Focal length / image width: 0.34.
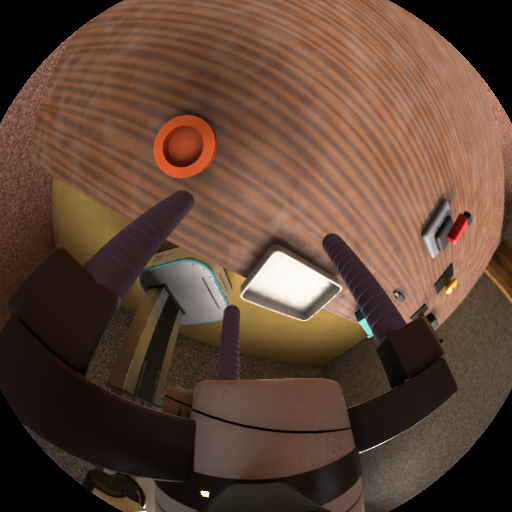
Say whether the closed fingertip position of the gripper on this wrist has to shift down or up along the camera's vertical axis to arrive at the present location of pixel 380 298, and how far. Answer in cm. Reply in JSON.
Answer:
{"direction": "down", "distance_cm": 2.1}

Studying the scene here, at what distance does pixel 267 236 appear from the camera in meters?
0.21

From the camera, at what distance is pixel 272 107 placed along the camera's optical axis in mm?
129

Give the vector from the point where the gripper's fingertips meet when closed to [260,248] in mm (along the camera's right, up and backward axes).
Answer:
(10, 9, -77)

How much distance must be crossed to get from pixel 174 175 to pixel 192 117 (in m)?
0.06

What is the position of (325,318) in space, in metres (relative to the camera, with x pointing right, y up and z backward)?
(0.675, -0.607, -1.522)

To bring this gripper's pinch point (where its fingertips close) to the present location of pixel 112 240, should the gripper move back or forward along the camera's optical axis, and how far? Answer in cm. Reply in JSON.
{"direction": "back", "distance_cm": 9.8}

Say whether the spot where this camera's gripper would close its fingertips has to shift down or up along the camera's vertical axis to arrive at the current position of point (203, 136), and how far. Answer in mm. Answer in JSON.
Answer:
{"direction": "up", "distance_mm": 112}

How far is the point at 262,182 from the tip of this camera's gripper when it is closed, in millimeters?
85

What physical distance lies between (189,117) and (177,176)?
6.2 cm

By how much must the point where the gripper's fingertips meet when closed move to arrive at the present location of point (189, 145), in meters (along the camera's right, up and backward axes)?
(-0.064, 0.114, -0.006)

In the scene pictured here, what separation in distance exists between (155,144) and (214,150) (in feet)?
0.21

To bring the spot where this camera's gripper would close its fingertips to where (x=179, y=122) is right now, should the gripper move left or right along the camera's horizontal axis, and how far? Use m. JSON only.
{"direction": "left", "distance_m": 0.068}

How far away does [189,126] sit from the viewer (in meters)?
0.13

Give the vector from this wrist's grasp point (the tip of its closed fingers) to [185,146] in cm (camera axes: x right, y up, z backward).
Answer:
(-6.9, 11.4, -0.6)

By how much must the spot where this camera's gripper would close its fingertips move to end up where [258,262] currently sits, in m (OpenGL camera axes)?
(0.008, -0.009, -0.082)

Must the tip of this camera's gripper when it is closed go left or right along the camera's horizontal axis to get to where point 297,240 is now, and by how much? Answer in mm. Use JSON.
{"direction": "right", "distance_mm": 57}

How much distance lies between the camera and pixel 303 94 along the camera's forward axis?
0.12 meters

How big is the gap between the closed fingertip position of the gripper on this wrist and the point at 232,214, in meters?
0.07

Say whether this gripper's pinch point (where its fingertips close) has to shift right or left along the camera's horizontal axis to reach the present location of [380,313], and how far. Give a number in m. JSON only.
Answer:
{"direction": "right", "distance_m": 0.062}
